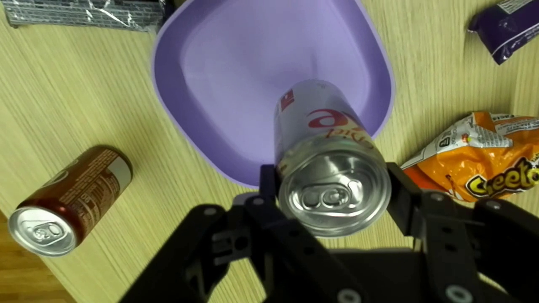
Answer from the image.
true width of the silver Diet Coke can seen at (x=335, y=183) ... 52 mm.
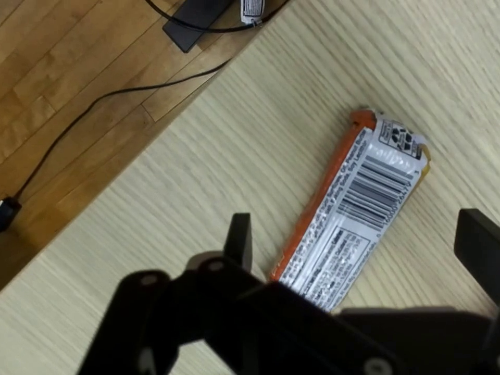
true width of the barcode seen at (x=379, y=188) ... 26 mm.
